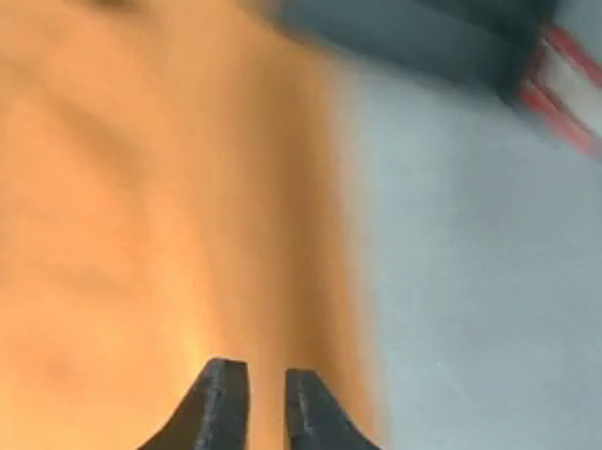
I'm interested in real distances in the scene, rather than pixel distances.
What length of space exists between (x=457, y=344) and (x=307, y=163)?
94 mm

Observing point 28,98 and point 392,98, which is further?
point 392,98

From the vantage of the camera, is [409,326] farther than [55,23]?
Yes

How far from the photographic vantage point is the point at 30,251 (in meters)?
0.23

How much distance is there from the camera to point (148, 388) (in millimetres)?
251

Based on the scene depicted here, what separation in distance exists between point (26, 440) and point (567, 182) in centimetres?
21.4

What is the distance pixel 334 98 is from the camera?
0.876 feet

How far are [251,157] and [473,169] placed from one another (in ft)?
0.28

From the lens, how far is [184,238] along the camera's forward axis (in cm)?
25.0

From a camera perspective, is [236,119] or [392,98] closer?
[236,119]

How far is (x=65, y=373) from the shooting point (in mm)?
240

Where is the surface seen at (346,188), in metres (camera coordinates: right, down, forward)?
(0.015, -0.012, 0.274)

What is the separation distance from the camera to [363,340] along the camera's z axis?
285 millimetres

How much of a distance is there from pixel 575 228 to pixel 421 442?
102 millimetres

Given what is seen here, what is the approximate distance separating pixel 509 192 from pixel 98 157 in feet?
0.49

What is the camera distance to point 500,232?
0.30m

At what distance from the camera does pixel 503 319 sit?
12.24 inches

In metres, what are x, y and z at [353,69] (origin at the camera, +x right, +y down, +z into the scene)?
(0.017, -0.050, 0.269)

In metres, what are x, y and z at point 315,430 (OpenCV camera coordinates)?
(0.002, 0.027, 0.107)

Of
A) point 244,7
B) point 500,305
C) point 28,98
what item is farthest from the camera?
point 500,305

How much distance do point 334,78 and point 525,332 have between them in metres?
0.13

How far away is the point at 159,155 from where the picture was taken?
245 millimetres

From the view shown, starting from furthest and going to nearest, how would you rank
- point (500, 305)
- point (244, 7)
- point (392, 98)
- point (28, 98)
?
point (500, 305) > point (392, 98) > point (244, 7) > point (28, 98)
